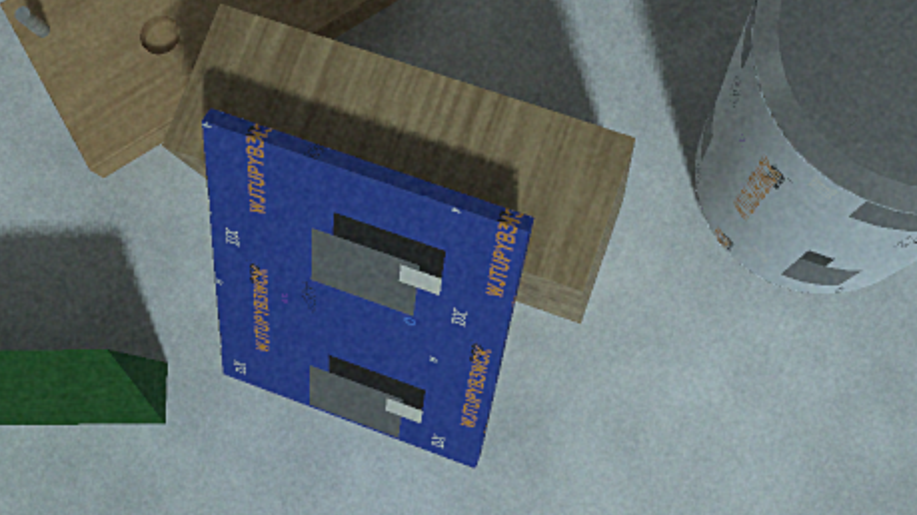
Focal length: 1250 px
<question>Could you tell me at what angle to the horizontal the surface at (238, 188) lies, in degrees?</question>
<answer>~59 deg</answer>
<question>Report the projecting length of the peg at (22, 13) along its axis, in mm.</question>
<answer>~14 millimetres</answer>
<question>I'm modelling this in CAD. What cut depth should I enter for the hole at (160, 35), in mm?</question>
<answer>~5 millimetres</answer>
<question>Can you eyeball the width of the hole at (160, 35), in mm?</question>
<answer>~12 millimetres</answer>
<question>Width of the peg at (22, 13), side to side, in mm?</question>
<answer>~4 millimetres</answer>
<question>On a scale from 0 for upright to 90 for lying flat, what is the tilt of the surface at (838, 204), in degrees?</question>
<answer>~0 deg</answer>
